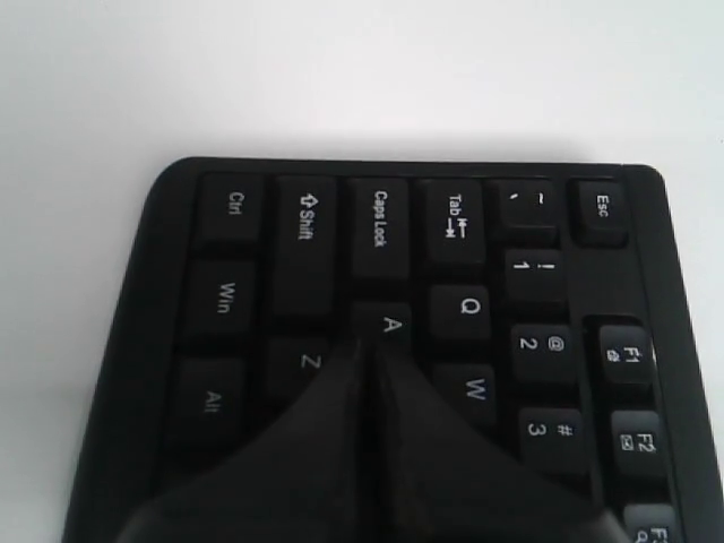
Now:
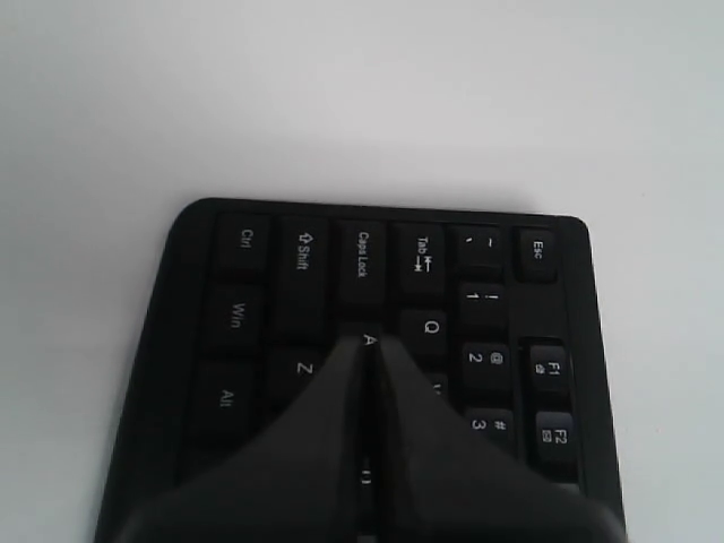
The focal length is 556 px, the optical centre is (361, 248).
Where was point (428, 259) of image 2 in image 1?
[462, 222]
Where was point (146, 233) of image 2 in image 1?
[120, 204]
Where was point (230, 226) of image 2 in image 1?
[215, 189]
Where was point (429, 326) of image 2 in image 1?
[467, 305]
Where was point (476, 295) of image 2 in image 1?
[526, 265]
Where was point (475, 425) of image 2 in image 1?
[532, 431]
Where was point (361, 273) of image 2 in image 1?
[379, 241]
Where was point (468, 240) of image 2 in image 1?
[513, 196]
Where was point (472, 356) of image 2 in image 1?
[524, 342]
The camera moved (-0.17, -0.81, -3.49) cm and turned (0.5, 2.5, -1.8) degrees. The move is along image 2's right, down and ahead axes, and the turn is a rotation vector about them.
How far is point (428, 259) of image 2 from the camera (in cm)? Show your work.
Match in image 1: (462, 222)
Lens distortion: small
Without the rotation = (462, 222) rotated by (-0.5, -2.5, 1.8) degrees = (438, 230)
Shift in y = 230 - 259 = -29 px
Pixels from centre = 230 - 248 = -18 px
Depth = (focal length * move down - pixels from centre * move ahead) / shift = (556 * (-0.81) - (-18) * (-3.49)) / (-29) = (-450.36 - 62.82) / (-29) = -513.18 / (-29) = 17.7 cm
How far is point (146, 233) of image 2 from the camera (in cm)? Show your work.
Match in image 1: (120, 204)
Lens distortion: small
Without the rotation = (120, 204) rotated by (-0.5, -2.5, 1.8) degrees = (92, 200)
Shift in x = 92 - 146 = -54 px
Pixels from centre = 92 - 361 = -269 px
Depth = (focal length * move right - pixels from centre * move ahead) / shift = (556 * (-0.17) - (-269) * (-3.49)) / (-54) = (-94.52 - 938.81) / (-54) = -1033.33 / (-54) = 19.1 cm
